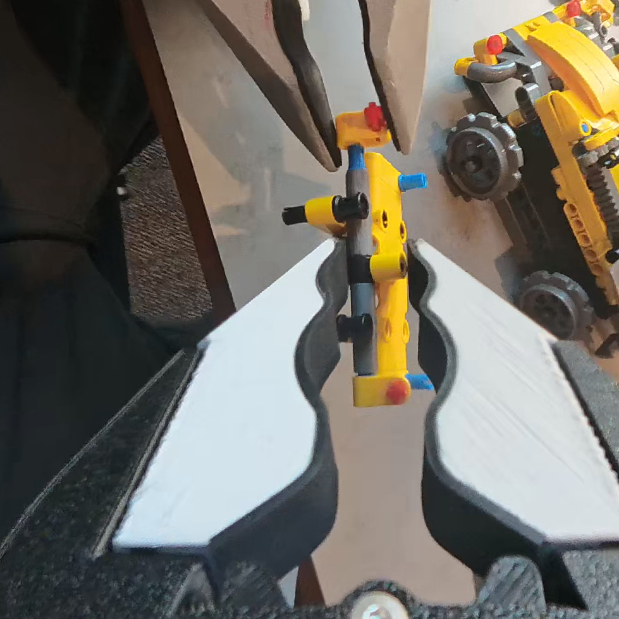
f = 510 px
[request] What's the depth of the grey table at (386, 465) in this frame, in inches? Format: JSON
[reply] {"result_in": 8.6}
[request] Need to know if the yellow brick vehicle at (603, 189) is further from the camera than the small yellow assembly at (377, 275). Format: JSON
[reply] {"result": true}
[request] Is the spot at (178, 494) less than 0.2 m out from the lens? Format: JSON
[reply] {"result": true}
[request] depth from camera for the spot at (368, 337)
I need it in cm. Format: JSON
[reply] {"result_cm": 13.4}
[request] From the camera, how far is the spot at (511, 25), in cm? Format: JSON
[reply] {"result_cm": 25.9}
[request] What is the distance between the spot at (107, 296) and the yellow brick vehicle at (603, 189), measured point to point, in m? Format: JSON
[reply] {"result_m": 0.256}
